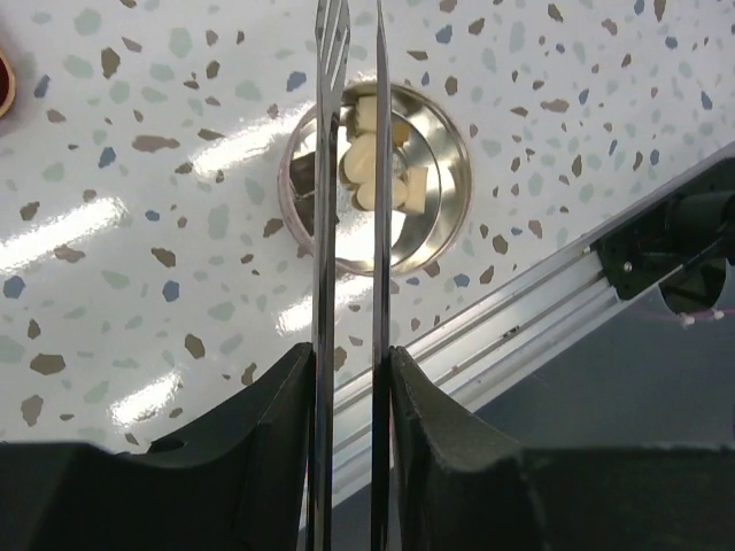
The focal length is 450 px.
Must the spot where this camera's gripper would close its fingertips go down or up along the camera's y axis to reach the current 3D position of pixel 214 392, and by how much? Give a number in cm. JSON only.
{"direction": "down", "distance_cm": 6.4}

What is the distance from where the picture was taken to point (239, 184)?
1.115 feet

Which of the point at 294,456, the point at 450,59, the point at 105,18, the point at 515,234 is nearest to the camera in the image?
the point at 294,456

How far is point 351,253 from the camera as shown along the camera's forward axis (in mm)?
362

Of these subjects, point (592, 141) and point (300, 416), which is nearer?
point (300, 416)

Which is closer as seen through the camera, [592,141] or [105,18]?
[105,18]

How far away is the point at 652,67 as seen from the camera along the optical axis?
0.44 m

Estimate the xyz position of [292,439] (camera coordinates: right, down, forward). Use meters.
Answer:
(-0.019, 0.037, 0.102)

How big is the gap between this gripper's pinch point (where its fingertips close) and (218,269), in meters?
0.23

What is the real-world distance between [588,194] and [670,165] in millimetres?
107

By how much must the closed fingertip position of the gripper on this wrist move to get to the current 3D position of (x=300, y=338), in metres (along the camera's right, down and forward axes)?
(-0.052, 0.023, 0.215)

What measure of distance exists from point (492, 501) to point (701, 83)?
0.58 meters

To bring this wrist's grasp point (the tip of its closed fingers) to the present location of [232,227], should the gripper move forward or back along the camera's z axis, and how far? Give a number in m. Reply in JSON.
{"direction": "forward", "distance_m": 0.193}

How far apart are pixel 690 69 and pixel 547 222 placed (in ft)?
0.76

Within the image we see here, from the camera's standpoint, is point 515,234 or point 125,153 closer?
point 125,153

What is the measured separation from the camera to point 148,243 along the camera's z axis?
32.5 centimetres

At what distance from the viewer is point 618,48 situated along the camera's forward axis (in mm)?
427

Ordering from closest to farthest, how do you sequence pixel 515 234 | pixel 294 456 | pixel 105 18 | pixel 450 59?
pixel 294 456 < pixel 105 18 < pixel 450 59 < pixel 515 234

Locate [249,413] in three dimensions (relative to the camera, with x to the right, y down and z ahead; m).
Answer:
(-0.025, 0.027, 0.088)

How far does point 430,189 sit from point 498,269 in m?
0.11

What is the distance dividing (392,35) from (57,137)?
26.0 cm

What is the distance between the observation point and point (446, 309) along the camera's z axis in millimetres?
399

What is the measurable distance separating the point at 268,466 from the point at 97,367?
12.08 inches

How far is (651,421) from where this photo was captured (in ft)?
1.54

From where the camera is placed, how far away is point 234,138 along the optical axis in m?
0.34

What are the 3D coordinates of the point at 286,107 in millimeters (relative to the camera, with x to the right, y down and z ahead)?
(-68, -133, 345)

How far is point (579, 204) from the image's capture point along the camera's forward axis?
42.9 cm
